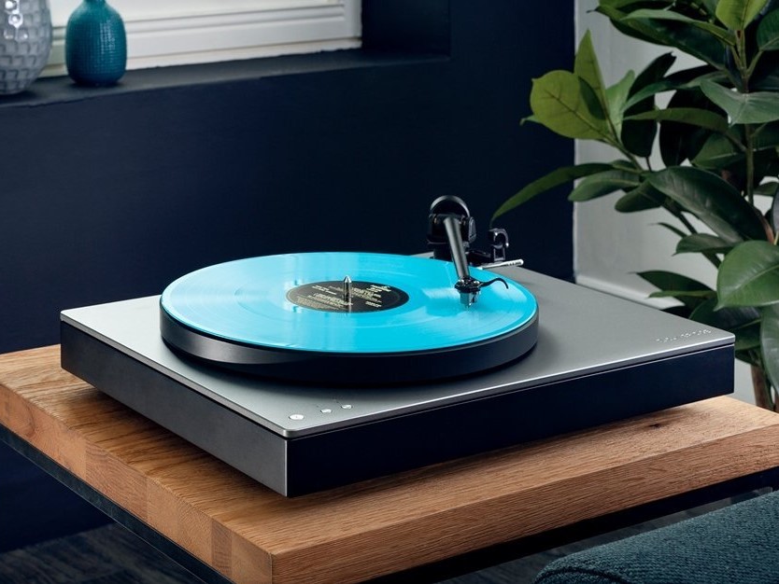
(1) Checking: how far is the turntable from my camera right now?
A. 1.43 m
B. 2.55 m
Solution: A
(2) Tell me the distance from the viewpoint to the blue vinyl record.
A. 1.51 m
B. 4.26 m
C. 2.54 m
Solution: A
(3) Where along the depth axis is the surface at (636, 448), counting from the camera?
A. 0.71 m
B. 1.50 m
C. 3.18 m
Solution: B
